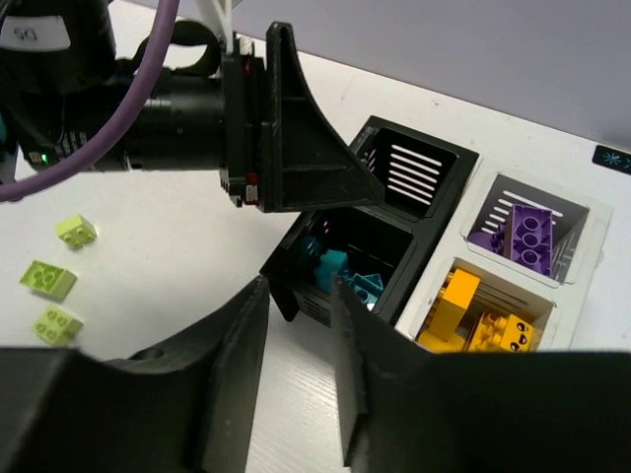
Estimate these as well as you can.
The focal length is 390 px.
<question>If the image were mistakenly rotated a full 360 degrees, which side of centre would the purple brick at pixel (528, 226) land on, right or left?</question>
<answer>right</answer>
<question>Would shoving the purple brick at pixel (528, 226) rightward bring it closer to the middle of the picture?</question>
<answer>no</answer>
